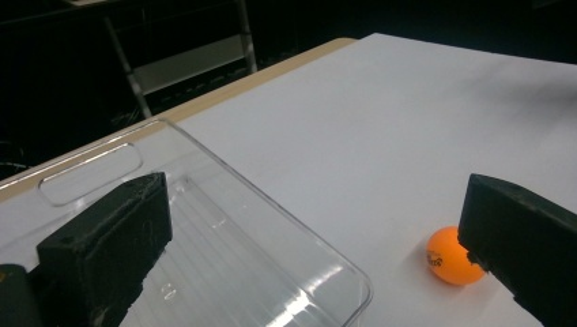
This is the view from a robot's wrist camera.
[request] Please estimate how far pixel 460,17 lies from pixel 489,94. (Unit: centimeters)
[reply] It's about 27 cm.
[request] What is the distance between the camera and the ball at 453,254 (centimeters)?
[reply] Roughly 20 cm.
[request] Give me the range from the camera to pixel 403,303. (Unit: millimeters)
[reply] Somewhere near 207 mm.
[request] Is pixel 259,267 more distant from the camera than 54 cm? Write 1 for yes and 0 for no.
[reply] 0
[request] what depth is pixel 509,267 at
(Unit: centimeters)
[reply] It's about 7 cm away.
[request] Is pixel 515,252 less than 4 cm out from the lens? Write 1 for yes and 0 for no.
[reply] 0
